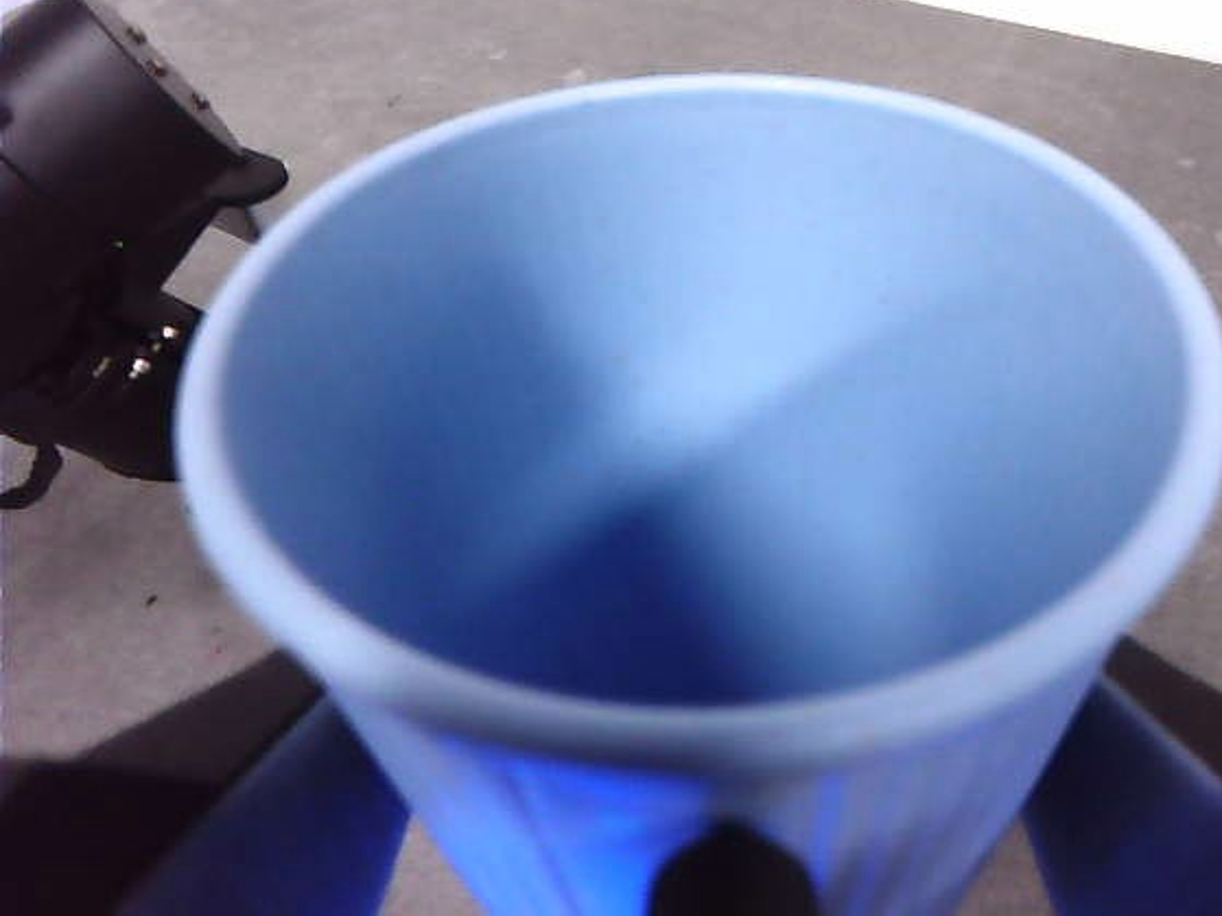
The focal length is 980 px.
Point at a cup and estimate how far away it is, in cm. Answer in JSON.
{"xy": [707, 455], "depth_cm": 12.6}
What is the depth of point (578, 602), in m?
0.130
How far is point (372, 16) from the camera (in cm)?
73.8
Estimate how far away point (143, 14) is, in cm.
74.5
